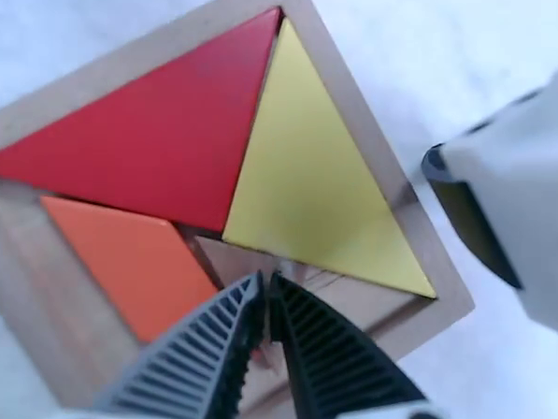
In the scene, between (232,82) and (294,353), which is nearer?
(294,353)

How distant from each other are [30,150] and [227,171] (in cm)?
5.3

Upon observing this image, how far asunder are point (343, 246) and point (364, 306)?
23 millimetres

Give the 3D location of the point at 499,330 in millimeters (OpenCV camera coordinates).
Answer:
(75, 41, 142)

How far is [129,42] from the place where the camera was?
0.416ft

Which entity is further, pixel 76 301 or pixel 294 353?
pixel 76 301

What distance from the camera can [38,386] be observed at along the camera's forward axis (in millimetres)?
123

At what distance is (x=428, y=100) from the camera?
13.9cm

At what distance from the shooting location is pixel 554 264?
0.067m

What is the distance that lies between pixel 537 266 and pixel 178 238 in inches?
3.52

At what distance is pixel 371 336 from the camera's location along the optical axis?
133 millimetres

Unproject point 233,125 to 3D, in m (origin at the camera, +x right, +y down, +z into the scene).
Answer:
(-0.013, -0.024, 0.123)

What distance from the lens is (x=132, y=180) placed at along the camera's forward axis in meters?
0.119

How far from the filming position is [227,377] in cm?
9.1

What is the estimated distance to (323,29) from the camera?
12.7cm

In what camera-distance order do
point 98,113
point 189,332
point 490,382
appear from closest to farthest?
point 189,332
point 98,113
point 490,382

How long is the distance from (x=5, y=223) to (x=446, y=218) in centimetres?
13.4

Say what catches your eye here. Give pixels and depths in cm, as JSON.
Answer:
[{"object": "tray", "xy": [342, 92], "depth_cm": 12.7}]
